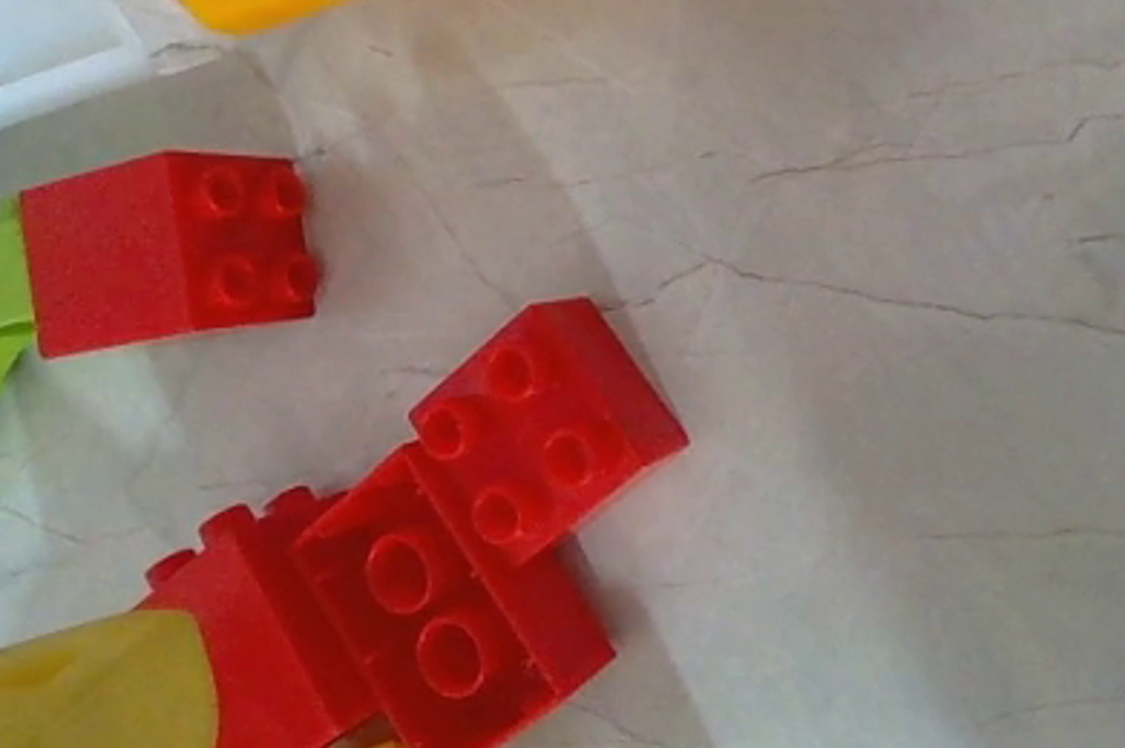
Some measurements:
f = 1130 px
### Is the red block near [168, 243] more than 0.02 m wide, edge to edge? Return a boolean.
true

### What is the maximum extent of the red block near [168, 243]?
about 0.049 m

### Distance of the red block near [168, 243] from the lens?
about 0.193 m

